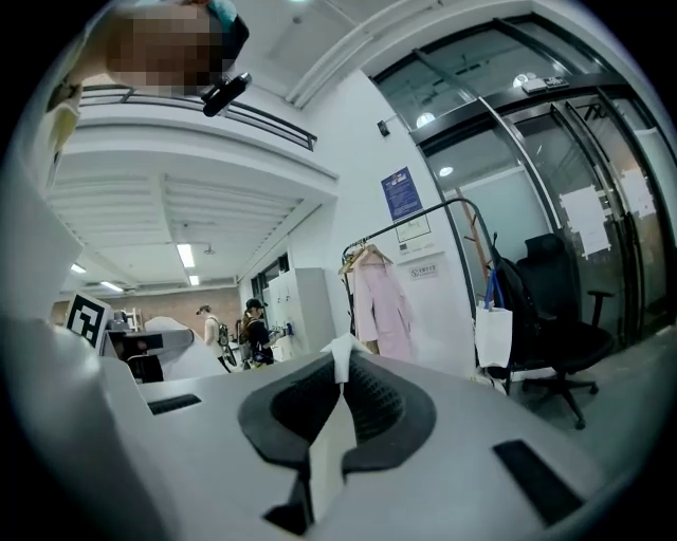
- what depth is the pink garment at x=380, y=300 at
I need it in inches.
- 40.1 inches
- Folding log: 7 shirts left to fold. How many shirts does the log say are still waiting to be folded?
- There are 7 shirts left to fold.
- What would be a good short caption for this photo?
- Gripper's view of a busy workspace
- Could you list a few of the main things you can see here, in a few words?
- Clothes rack, office chair, glass doors, people
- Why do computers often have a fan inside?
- A fan moves air through the computer to keep its parts from overheating.
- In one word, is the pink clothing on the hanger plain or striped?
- Plain
